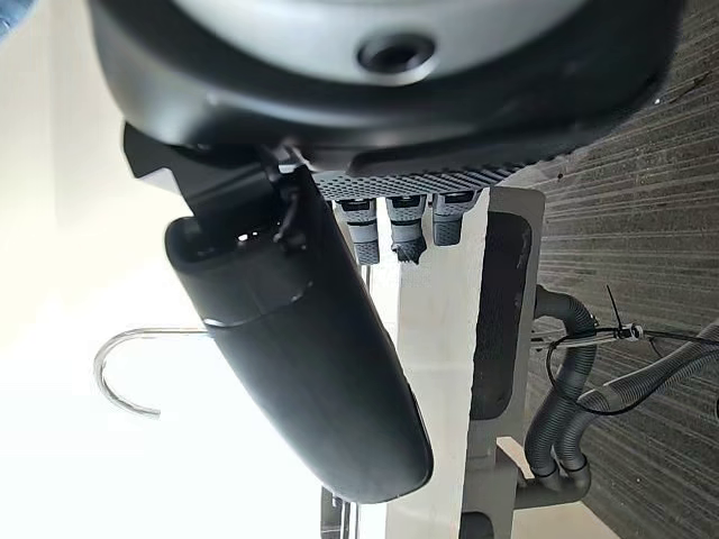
Query: Under 13 centimetres from the camera, the spot at pixel (424, 143)? Format: JSON
Result: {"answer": true}
Query: Under 7 centimetres from the camera, the spot at pixel (367, 494)? Format: JSON
Result: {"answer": false}
Query: Under 20 centimetres from the camera, the spot at pixel (420, 368)? Format: JSON
Result: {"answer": false}
Query: Under 40 centimetres from the camera, the spot at pixel (683, 498)? Format: JSON
Result: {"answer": false}
Query: Under 30 centimetres from the camera, the spot at pixel (622, 331)? Format: JSON
Result: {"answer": false}
Query: Under 3.1 centimetres from the camera, the spot at pixel (289, 200)? Format: JSON
Result: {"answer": false}
Query: If I'm looking through this camera, how far away is the spot at pixel (411, 474)? (Unit: centimeters) Format: JSON
Result: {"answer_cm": 9.8}
Query: How much is the distance from the spot at pixel (289, 200) to the spot at pixel (622, 331)? (Unit: centimeters) Format: JSON
Result: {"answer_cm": 56.4}
